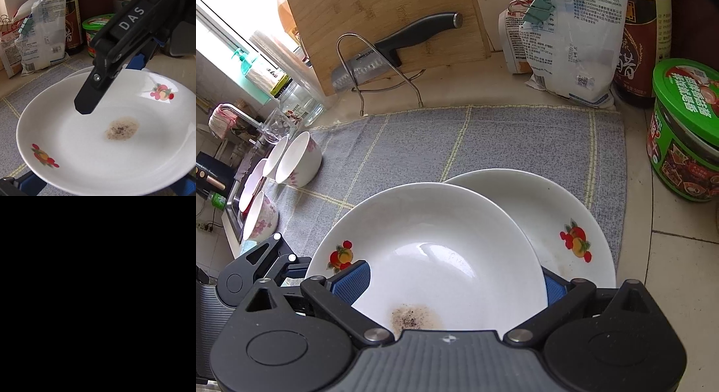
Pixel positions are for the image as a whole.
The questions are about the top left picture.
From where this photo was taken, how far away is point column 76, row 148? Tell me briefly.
Point column 76, row 148 lies at roughly 167 mm from the camera.
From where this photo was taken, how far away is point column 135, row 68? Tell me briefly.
Point column 135, row 68 lies at roughly 232 mm from the camera.
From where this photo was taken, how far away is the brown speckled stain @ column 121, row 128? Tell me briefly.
The brown speckled stain @ column 121, row 128 lies at roughly 183 mm from the camera.
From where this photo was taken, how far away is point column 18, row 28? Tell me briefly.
Point column 18, row 28 lies at roughly 369 mm from the camera.
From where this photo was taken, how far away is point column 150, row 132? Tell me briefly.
Point column 150, row 132 lies at roughly 175 mm from the camera.
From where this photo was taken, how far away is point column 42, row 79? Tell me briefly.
Point column 42, row 79 lies at roughly 349 mm from the camera.
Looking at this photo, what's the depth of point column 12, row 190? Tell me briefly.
From where the picture was taken, point column 12, row 190 is about 75 mm away.
